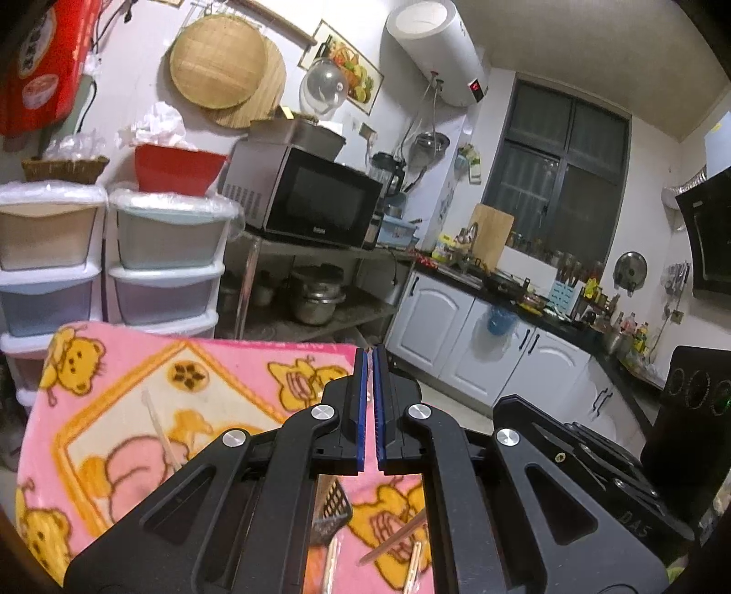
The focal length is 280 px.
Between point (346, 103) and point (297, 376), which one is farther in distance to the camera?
point (346, 103)

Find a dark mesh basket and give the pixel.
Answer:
(331, 512)

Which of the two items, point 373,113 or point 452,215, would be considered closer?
point 373,113

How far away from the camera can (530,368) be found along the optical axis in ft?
4.68

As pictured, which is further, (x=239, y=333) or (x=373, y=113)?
(x=373, y=113)

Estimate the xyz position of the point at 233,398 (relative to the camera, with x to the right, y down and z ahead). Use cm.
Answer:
(-24.6, 20.1, 46.1)

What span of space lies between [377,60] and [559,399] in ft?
7.44

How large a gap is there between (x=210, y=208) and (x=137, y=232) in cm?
19.0

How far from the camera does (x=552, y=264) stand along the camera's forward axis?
181.1 cm

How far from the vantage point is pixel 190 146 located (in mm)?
610

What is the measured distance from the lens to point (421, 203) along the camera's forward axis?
197.8cm

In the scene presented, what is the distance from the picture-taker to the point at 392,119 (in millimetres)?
1562

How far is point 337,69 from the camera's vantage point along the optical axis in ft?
3.31

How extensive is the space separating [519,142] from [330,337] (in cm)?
221.2

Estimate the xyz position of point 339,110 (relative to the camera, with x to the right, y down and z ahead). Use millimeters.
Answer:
(-127, -913, 1215)

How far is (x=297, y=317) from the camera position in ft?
3.81

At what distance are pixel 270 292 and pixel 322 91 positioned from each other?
2.991 ft

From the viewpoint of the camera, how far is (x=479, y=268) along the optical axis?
1967 millimetres
